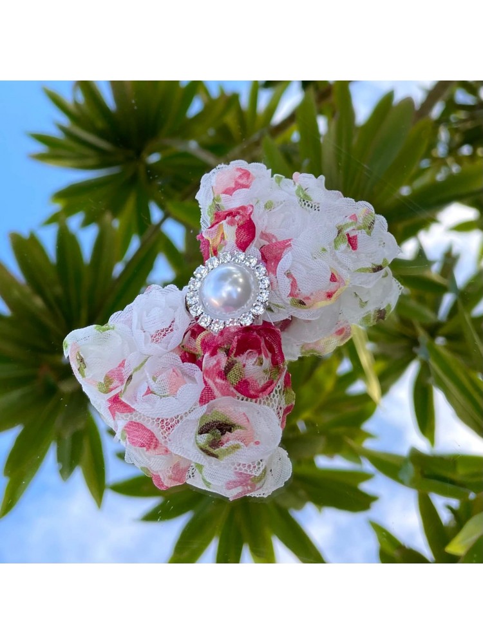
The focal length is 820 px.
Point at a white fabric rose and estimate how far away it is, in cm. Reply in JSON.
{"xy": [156, 319], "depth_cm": 22.6}
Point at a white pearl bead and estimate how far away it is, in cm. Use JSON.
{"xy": [228, 291], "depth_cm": 22.3}
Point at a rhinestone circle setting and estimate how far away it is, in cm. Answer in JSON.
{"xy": [245, 280], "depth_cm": 22.5}
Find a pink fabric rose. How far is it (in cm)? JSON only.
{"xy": [243, 360], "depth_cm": 22.5}
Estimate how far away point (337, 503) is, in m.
0.271
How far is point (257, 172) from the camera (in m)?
0.245
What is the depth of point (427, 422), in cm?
28.2
